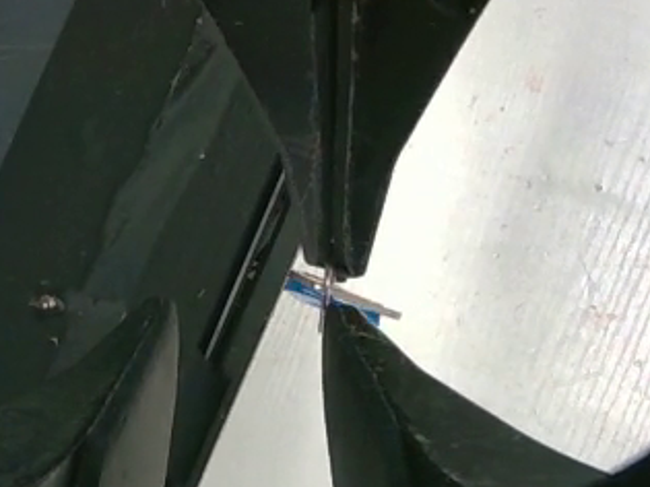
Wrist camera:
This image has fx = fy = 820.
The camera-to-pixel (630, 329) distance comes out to 33.1 cm.
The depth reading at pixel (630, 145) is 34.3 cm.
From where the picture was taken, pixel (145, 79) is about 38.9 cm away.
